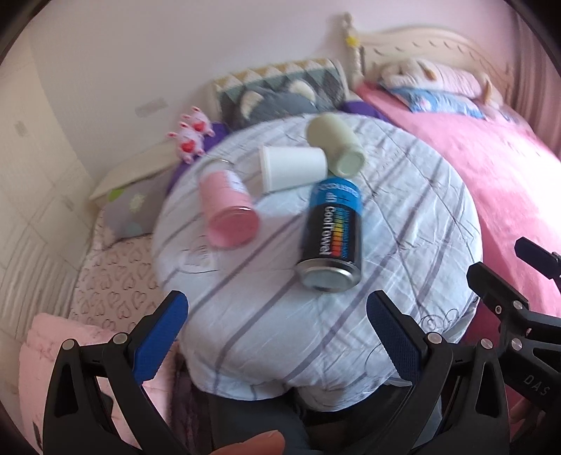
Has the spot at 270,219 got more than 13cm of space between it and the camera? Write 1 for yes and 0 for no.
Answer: 1
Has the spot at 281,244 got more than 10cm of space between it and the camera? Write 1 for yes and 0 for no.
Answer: 1
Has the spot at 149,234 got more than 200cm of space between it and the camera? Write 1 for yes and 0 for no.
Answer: 0
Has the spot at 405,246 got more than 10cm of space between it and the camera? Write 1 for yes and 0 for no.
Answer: 1
